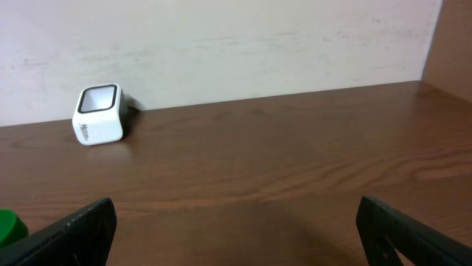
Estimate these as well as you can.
Operator: Q: in the end effector's frame, how should the end effector translate to align with the green-lidded jar at x=13, y=229, in cm?
Robot: 22.3 to the left; 11.8 down
Operator: How much more forward travel do the fingers need to be level with the green-lidded jar at x=13, y=229, in cm? Digits only.
Robot: 10.4
